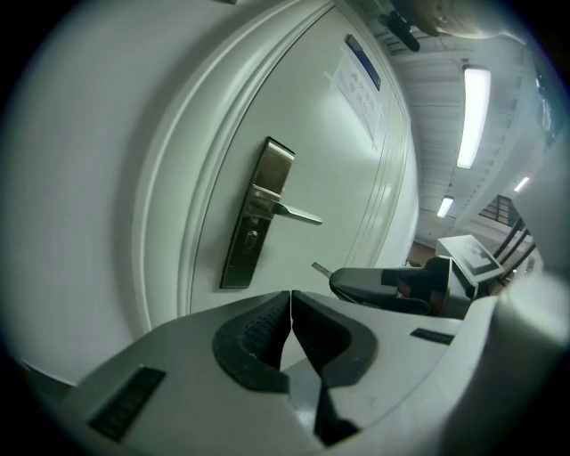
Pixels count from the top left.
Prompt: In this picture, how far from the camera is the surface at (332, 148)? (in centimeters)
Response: 33.7 cm

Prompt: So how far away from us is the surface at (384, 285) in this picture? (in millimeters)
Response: 111 mm

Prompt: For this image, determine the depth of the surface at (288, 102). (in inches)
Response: 9.1 in

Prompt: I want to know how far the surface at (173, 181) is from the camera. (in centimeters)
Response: 15.8 cm

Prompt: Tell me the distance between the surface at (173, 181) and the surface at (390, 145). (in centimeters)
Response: 92.6 cm

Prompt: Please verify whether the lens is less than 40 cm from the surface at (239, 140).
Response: yes

